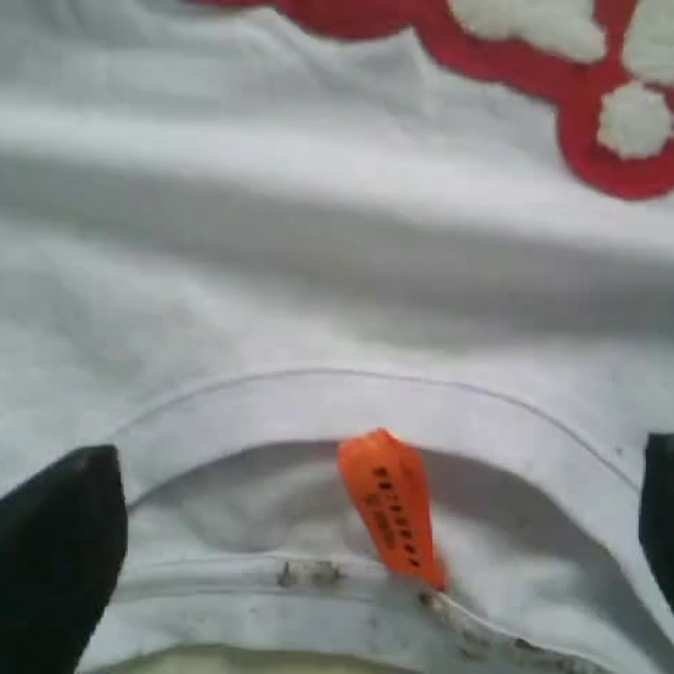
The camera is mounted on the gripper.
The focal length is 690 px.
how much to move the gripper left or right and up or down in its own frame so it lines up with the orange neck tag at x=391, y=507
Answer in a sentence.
In the gripper's own frame, pointing the fingers straight at the orange neck tag at x=391, y=507 calls for a shift of 0.3 centimeters right and 4.3 centimeters down.
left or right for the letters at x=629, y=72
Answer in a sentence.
To line up with the letters at x=629, y=72, the gripper must shift right.
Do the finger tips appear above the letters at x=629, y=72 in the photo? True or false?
False.
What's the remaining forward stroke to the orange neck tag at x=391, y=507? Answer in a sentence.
The along-axis distance from the fingertips to the orange neck tag at x=391, y=507 works out to 5.2 centimeters.
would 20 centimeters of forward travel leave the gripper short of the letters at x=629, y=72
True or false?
False.
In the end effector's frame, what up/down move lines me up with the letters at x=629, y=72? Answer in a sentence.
The up/down offset of the letters at x=629, y=72 from the tool axis, in the gripper frame, is 6.5 centimeters up.
